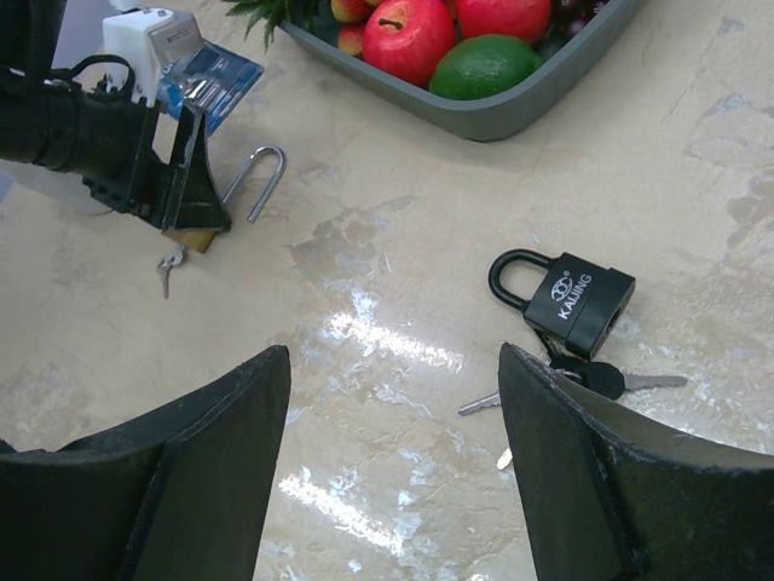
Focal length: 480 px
Query: What's the horizontal offset of the white adapter seen at [145, 36] from the tool tip in this view? Give it in cm. Round it.
Result: 18 centimeters to the left
Query: remaining TCP advance to the white adapter seen at [145, 36]? Give it in cm. Round it.
Result: about 27 centimeters
Query: left/right distance from the fingertips to the black padlock seen at [578, 303]
Give it in cm. Round it.
Result: 11 centimeters to the right
Query: How far in front of the tool tip does the black padlock seen at [578, 303] sit along the tool axis, ignoring sideways offset? Give it in cm. Round it.
Result: about 10 centimeters
